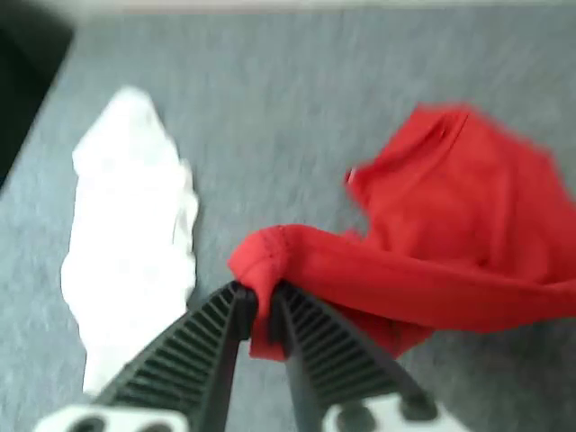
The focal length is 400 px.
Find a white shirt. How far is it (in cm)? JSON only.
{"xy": [130, 235], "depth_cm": 37.8}
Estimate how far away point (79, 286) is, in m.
0.364
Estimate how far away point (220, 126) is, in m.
0.434
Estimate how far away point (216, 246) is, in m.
0.381
